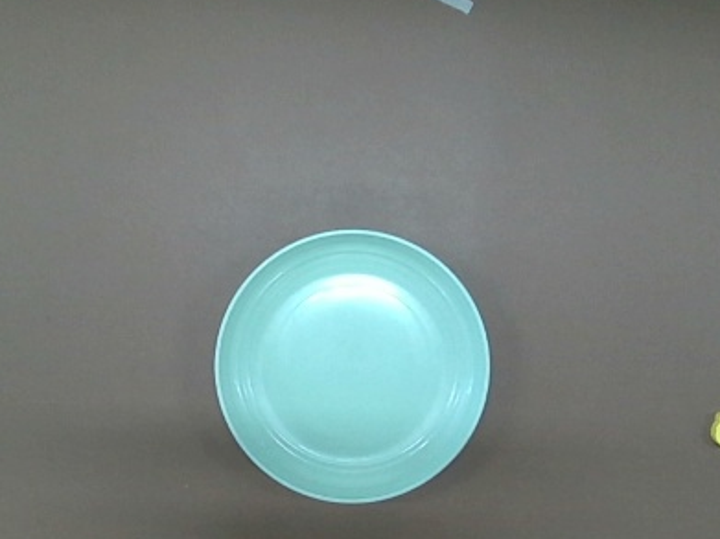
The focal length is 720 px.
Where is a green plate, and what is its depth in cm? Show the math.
Pixel: (350, 361)
Edges: (216, 366), (488, 366)
Size in pixels = 488 - 216 = 272 px
Real size ~ 19.7 cm
Depth = focal length * real size / size in pixels = 720 * 19.7 / 272 = 52.1 cm
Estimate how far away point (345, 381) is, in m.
0.53
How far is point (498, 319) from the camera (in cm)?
53.5
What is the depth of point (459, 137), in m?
0.53
